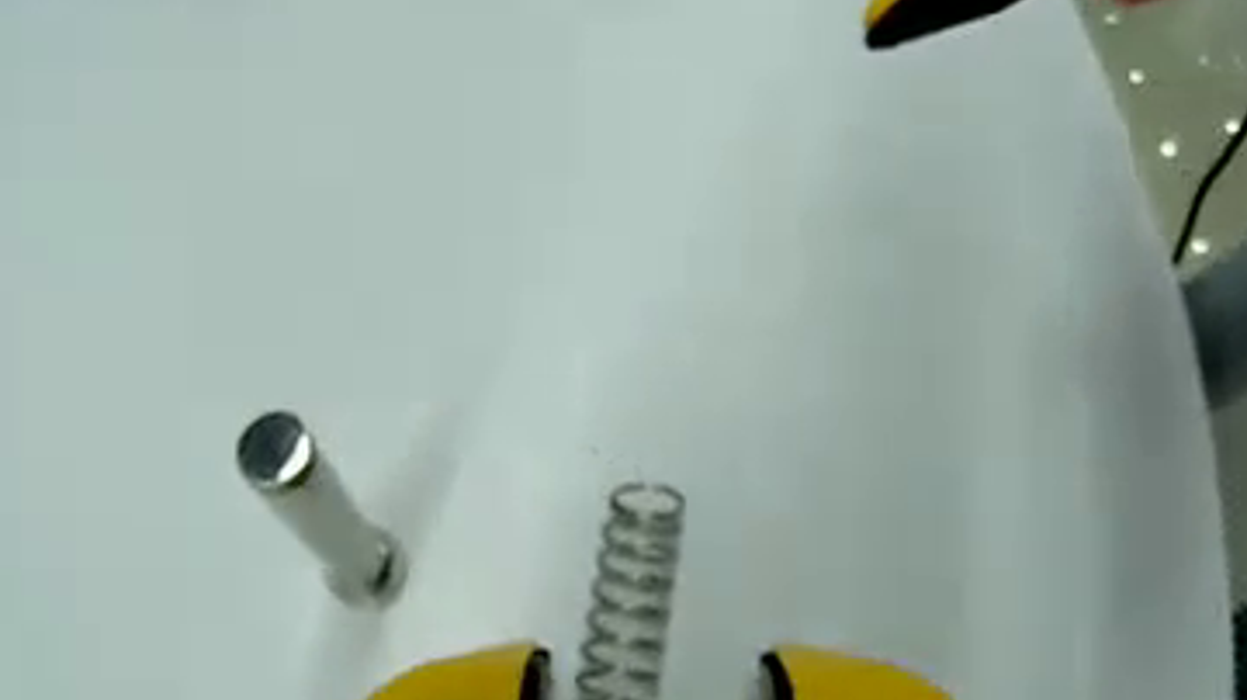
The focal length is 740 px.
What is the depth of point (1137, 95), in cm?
211.2
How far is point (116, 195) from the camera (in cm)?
18.8
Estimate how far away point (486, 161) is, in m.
0.21
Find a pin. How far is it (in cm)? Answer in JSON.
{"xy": [323, 511], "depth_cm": 9.9}
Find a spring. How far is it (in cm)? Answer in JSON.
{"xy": [632, 608], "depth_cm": 13.7}
